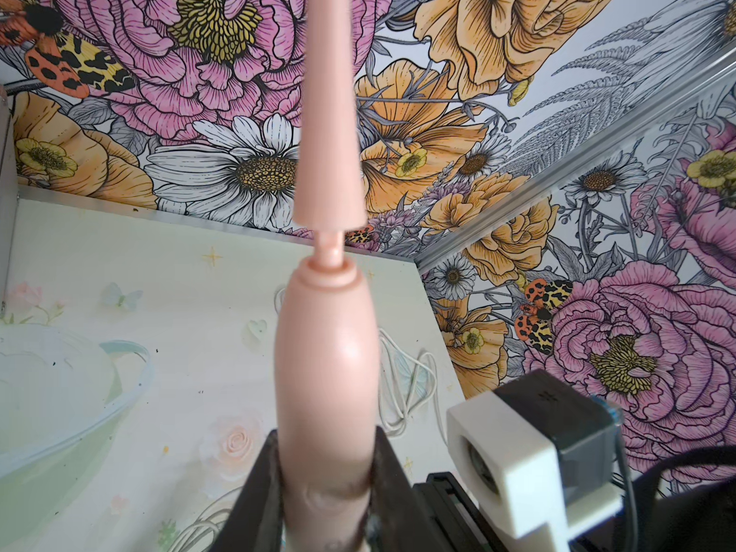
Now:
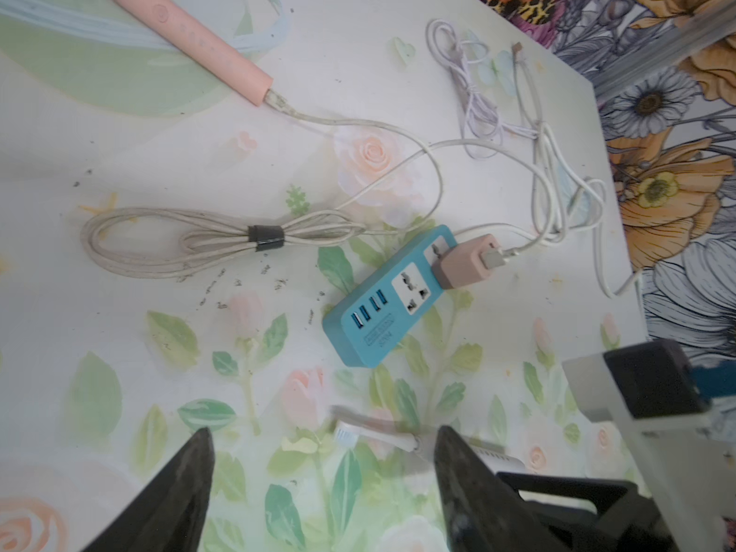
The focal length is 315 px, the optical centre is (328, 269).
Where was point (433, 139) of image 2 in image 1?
hidden
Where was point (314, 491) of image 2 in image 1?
out of view
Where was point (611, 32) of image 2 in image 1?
[415, 238]
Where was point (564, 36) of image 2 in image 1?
[385, 244]
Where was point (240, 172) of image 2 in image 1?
[113, 539]
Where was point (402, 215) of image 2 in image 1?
hidden
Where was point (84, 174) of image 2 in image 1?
out of view
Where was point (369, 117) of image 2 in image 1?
[230, 409]
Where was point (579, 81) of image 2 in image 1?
[404, 266]
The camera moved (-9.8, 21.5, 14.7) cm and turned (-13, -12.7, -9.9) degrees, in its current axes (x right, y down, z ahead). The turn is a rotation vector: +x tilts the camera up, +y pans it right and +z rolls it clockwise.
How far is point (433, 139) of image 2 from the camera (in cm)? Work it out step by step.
Match in image 1: hidden, so can't triangulate
Depth by eye: about 38.5 cm
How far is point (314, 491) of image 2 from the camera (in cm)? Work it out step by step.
Match in image 1: out of view, so can't triangulate
Depth by eye: about 23.8 cm
